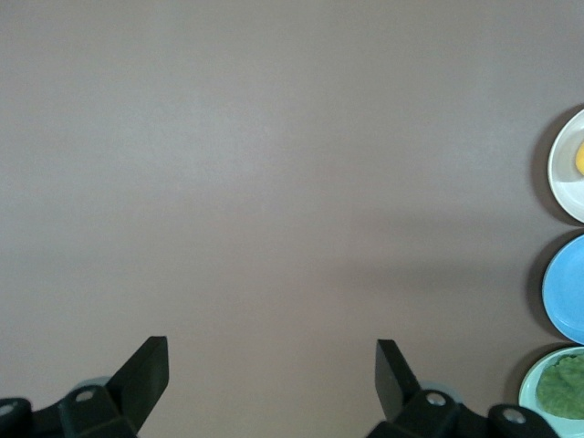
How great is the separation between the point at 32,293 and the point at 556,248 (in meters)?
0.91

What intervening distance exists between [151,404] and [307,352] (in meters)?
0.52

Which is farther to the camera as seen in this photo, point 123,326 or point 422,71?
point 123,326

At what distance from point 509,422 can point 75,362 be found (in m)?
0.75

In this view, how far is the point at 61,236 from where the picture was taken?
2.033 ft

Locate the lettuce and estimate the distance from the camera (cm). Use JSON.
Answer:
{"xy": [561, 388], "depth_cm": 59.4}

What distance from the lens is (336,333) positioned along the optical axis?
0.62 m

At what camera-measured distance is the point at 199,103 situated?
0.58 metres

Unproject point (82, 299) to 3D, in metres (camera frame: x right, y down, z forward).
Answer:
(-0.383, 0.139, 0.633)

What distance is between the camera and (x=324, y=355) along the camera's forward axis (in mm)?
622

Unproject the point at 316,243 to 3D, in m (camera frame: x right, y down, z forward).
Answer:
(0.036, 0.034, 0.599)

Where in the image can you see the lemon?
(579,158)

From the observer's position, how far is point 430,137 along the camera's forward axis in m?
0.57

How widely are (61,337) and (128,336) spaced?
0.415 ft

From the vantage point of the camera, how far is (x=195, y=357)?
63.5 centimetres

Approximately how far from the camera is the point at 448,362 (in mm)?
613

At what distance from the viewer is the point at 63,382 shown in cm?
65.4
